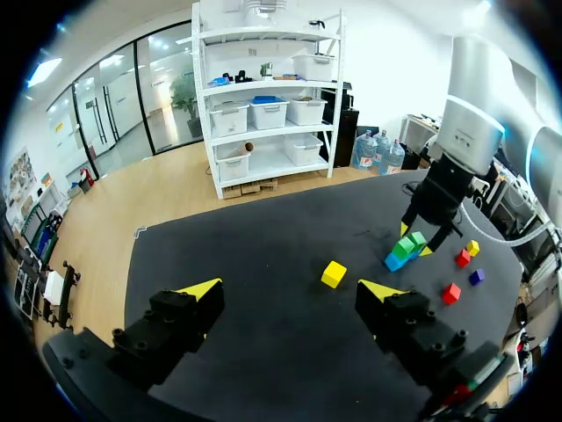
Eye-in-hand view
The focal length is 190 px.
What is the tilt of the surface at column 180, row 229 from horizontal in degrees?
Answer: Approximately 0°
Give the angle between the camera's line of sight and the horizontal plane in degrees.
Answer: Approximately 43°
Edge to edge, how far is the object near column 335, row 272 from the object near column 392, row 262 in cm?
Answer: Approximately 9.9 cm
